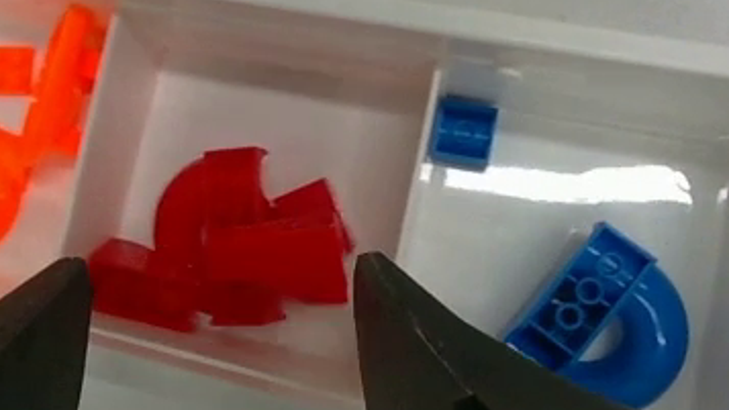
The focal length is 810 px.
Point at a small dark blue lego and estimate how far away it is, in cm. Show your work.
Position in the image: (609, 280)
Edges: (552, 279), (676, 372)
Size in pixels = √((676 - 552)² + (372 - 279)²) = 155 px
Real size ≈ 3.8 cm
Distance = focal length × real size / size in pixels = 810 × 3.8 / 155 = 19.9 cm
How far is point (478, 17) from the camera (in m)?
0.175
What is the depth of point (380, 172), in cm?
23.3
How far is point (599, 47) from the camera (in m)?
0.168
